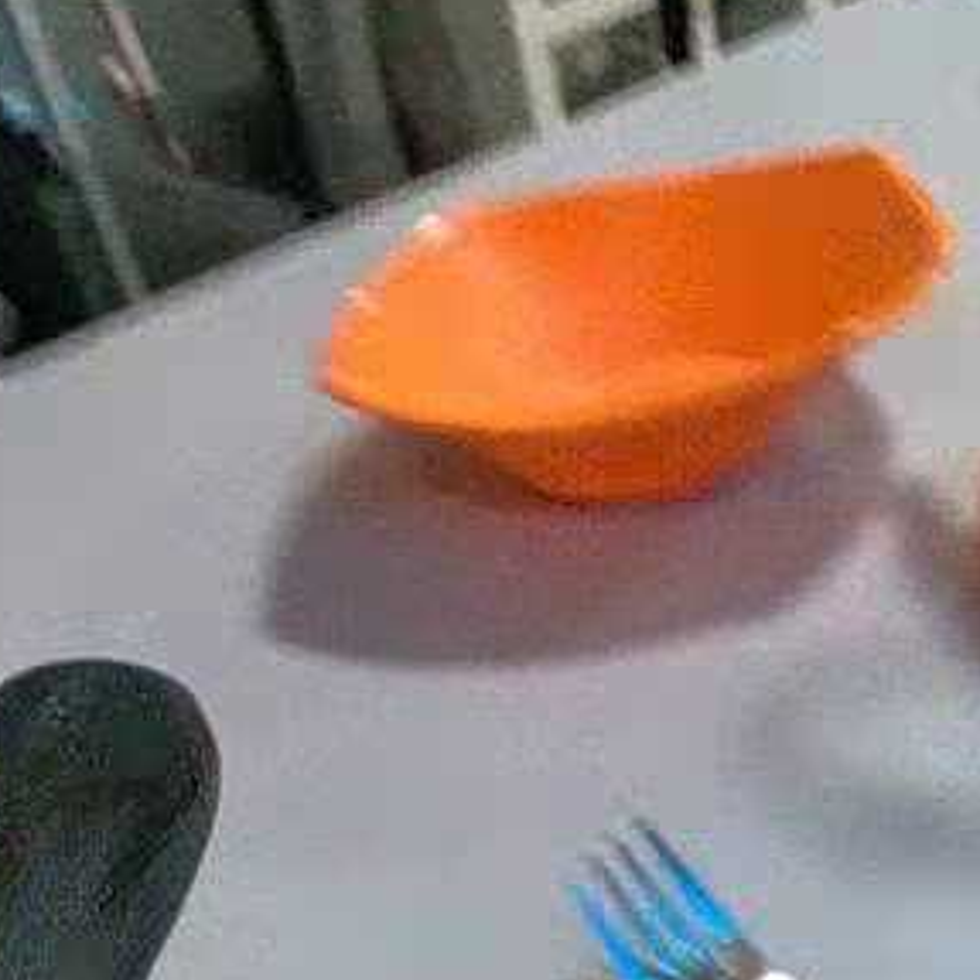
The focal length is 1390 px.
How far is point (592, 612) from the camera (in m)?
0.38
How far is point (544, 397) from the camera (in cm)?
47.6
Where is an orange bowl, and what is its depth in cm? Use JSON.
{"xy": [619, 336], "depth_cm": 48.7}
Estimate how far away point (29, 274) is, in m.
0.96
